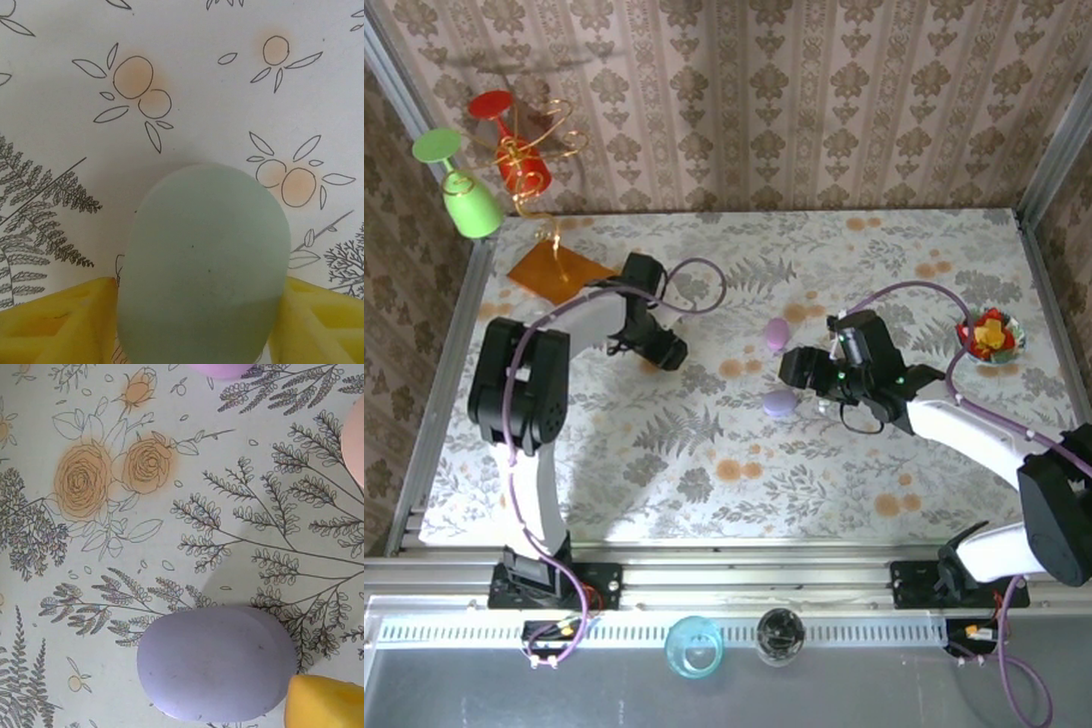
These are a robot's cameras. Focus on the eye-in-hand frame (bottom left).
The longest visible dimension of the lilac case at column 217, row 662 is 6.0 centimeters.
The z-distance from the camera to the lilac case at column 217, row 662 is 16.3 centimeters.
